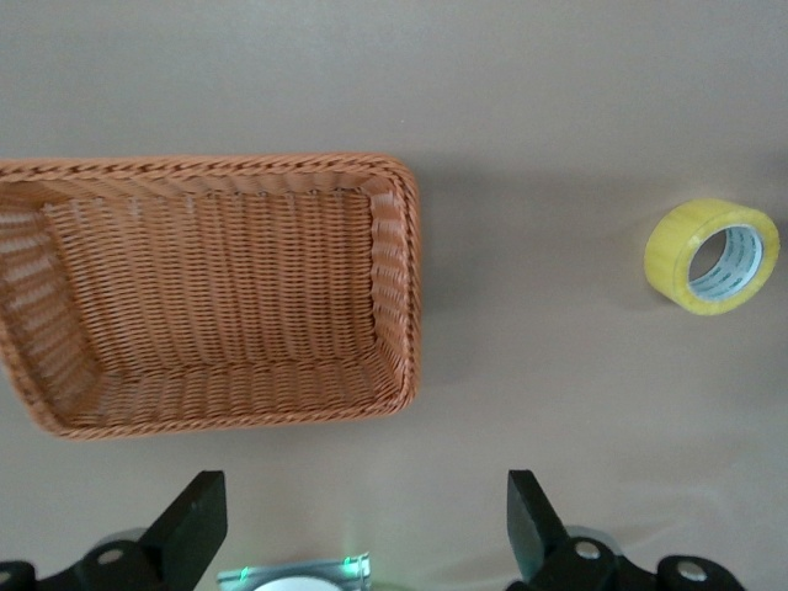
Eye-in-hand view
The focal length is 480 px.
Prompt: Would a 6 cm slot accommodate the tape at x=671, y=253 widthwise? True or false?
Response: False

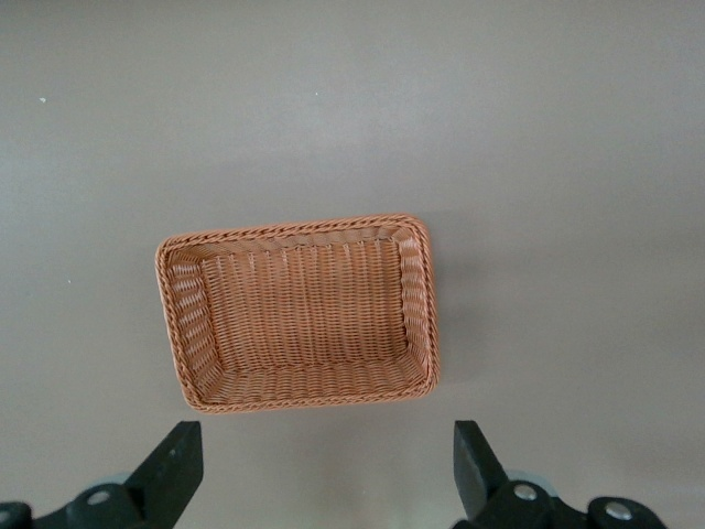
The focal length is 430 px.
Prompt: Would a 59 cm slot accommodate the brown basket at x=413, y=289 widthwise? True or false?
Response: True

